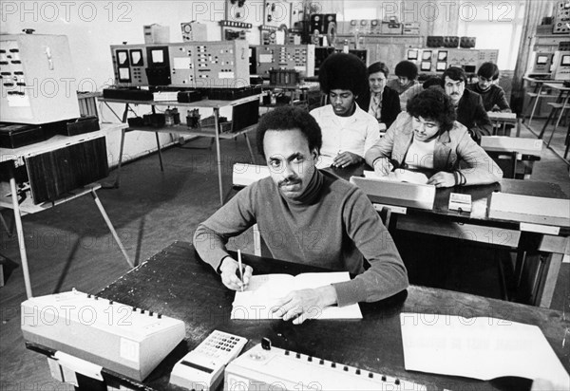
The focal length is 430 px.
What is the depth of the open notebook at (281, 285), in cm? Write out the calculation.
Edge pixels: (232, 306), (358, 304)
Real size ~ 34.0 cm
Size in pixels = sqrt((358 - 232)**2 + (306 - 304)**2) = 126 px
Depth = focal length * real size / size in pixels = 430 * 34.0 / 126 = 116.0 cm
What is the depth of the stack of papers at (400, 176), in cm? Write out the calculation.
Edge pixels: (363, 171), (428, 178)
Real size ~ 33.3 cm
Size in pixels = sqrt((428 - 363)**2 + (178 - 171)**2) = 65 px
Depth = focal length * real size / size in pixels = 430 * 33.3 / 65 = 220.3 cm
